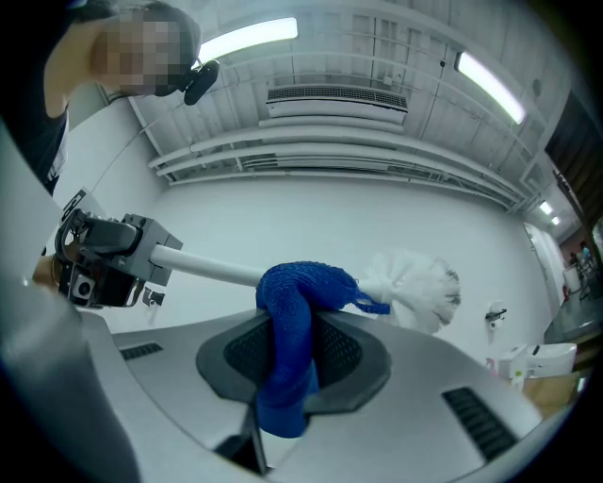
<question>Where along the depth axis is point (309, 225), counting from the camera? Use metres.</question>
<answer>1.18 metres</answer>
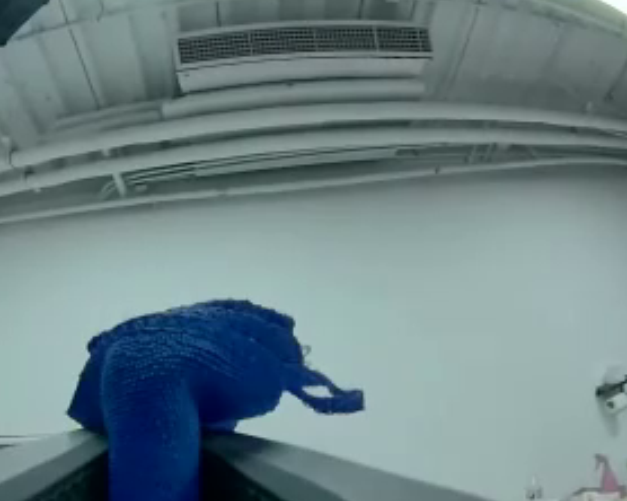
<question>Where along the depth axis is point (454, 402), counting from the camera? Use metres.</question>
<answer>1.57 metres</answer>
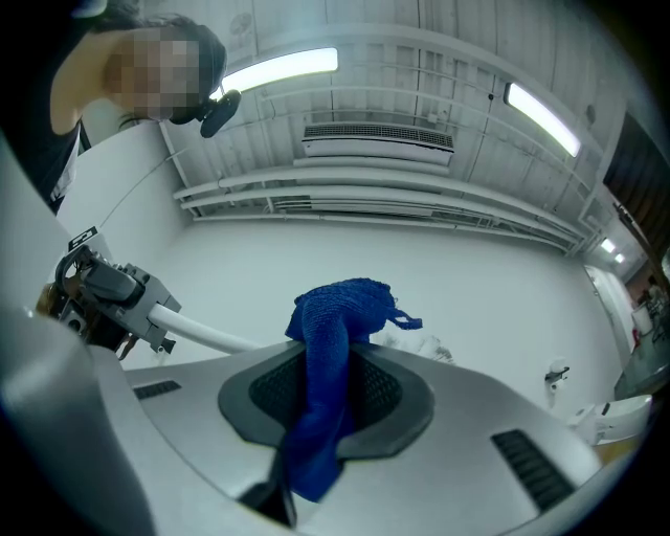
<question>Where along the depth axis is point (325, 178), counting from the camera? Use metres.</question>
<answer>1.35 metres</answer>
